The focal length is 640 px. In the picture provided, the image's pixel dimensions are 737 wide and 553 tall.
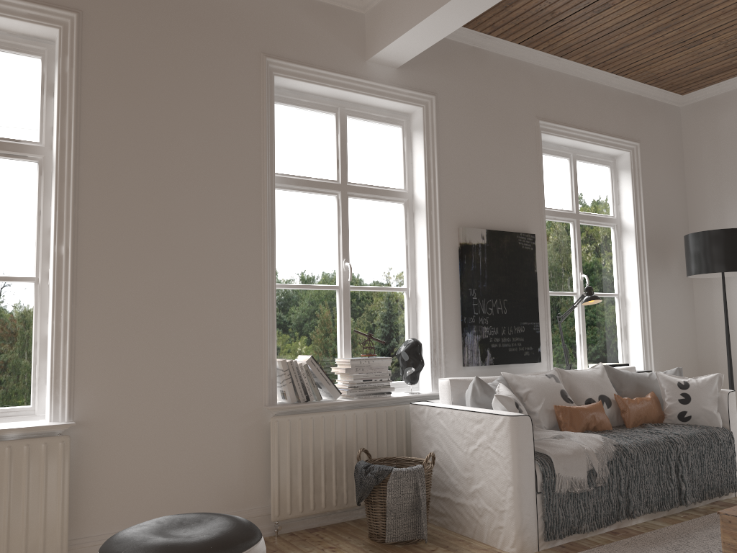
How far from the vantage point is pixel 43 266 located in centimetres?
305

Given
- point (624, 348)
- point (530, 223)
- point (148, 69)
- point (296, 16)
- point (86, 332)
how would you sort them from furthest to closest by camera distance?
point (624, 348) → point (530, 223) → point (296, 16) → point (148, 69) → point (86, 332)

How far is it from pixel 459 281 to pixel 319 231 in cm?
99

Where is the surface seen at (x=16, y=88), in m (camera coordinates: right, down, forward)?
(-1.70, -0.91, 3.09)

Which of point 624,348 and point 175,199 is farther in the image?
point 624,348

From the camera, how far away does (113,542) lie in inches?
75.4

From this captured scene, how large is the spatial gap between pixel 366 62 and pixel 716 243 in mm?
2889

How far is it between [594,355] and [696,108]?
2.42m

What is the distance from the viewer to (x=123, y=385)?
3.02 metres

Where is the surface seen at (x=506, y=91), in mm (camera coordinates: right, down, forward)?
(990, -1331, 4584)

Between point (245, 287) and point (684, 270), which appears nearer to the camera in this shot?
point (245, 287)

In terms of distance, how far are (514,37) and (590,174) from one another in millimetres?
1438

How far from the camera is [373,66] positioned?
13.1 ft

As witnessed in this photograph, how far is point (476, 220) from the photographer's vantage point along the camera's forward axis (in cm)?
431

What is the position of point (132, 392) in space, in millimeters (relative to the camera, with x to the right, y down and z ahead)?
(-1124, 551, 3044)

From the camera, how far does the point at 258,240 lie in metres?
3.46

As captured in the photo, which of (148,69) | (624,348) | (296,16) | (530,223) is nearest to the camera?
(148,69)

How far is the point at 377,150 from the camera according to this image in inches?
165

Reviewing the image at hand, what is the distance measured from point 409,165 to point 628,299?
236 cm

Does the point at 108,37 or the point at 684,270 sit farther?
the point at 684,270

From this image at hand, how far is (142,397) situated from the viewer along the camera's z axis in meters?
3.06

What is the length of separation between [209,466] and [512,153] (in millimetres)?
2915

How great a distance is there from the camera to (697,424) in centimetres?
397
